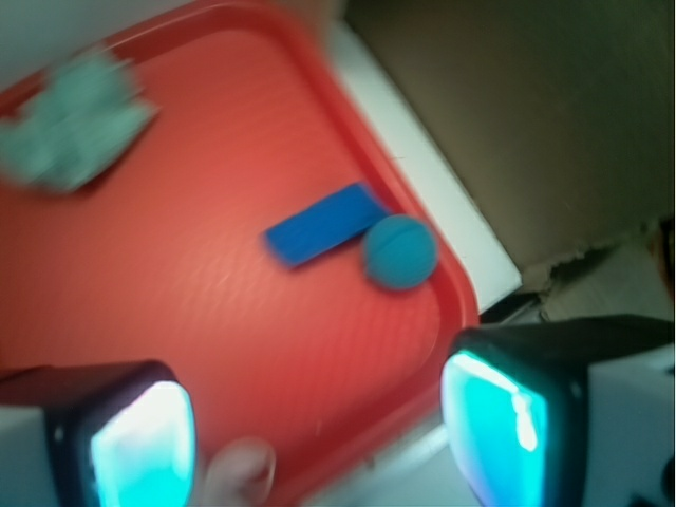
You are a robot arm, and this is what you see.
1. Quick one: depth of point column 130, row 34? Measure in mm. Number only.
221
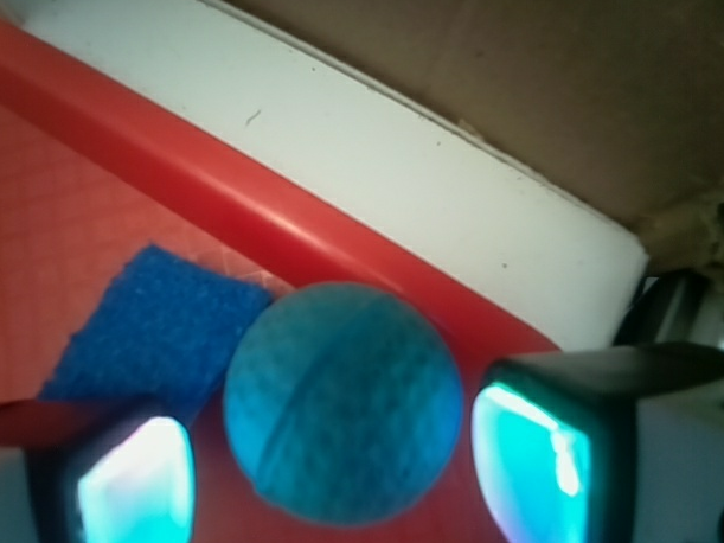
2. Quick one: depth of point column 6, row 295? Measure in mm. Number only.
92
